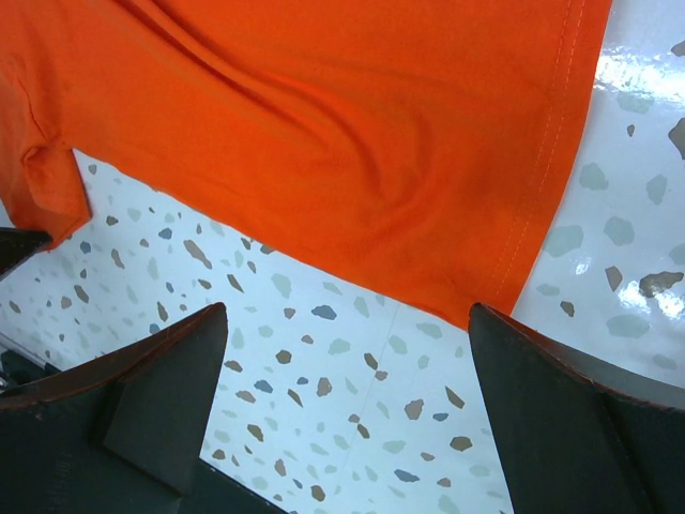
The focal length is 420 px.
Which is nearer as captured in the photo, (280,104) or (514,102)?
(514,102)

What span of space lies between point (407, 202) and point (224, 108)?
0.137 meters

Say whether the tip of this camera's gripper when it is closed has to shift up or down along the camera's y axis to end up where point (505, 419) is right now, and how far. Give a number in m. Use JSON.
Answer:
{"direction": "down", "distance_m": 0.025}

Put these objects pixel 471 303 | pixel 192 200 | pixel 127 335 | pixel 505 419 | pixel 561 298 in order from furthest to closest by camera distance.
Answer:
1. pixel 127 335
2. pixel 192 200
3. pixel 471 303
4. pixel 561 298
5. pixel 505 419

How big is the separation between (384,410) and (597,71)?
0.814ft

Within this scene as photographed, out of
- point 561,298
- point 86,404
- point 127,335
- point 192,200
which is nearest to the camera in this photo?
point 86,404

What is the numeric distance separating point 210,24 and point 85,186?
7.61 inches

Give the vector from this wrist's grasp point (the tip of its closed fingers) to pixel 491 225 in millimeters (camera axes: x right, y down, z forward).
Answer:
(80, -39, 85)

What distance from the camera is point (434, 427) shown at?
0.299 meters

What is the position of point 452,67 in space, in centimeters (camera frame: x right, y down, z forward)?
(5.2, -10.0, 21.5)

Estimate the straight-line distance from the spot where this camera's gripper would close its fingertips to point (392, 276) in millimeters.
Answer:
124

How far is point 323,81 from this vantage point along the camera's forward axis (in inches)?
9.58

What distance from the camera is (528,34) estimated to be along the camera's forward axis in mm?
197

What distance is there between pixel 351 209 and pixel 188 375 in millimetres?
170

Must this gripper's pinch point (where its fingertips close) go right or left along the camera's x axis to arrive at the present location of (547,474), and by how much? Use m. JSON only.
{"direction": "right", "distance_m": 0.044}

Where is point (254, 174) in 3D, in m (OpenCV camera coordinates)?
(-0.066, -0.061, 0.285)

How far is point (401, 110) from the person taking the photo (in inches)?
9.10

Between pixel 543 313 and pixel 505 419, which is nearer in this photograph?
pixel 505 419

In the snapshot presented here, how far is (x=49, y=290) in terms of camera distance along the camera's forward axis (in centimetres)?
43.9

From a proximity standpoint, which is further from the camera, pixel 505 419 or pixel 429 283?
pixel 429 283

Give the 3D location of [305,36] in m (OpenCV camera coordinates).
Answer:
(-0.026, -0.129, 0.238)

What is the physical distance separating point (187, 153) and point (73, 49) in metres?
0.122

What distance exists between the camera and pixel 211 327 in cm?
13.2

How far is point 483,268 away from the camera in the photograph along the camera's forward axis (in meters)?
0.244

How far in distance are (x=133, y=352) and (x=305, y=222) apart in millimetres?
191

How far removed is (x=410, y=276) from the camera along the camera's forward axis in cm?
26.5

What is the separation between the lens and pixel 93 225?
1.225 ft
